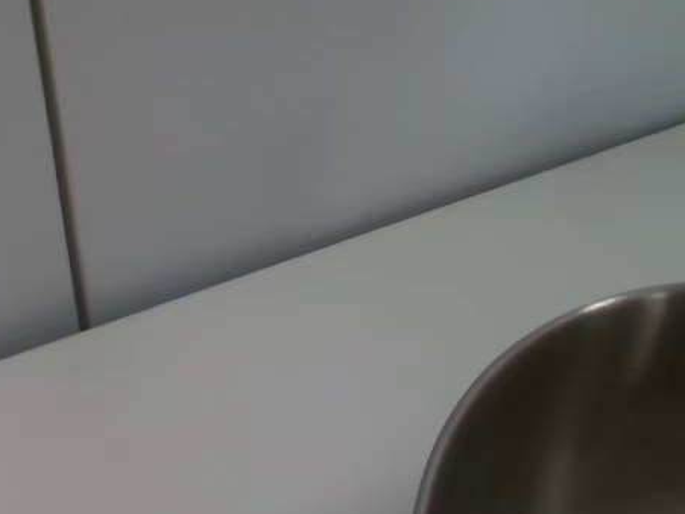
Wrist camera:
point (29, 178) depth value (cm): 32
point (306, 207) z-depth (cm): 41
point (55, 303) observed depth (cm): 36
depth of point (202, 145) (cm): 35
